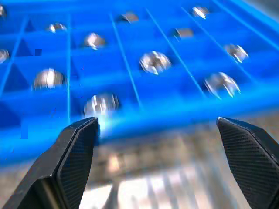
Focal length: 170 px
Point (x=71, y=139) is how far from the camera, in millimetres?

I'd estimate 70 millimetres.

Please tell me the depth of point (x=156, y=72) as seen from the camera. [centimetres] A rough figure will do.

Looks like 16 centimetres.

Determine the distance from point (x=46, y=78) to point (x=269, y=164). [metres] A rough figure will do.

The distance is about 0.16 metres.

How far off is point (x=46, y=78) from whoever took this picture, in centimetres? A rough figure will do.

Depth: 15 centimetres.

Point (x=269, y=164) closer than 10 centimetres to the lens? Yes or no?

Yes

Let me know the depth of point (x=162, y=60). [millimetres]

The depth is 169 millimetres.

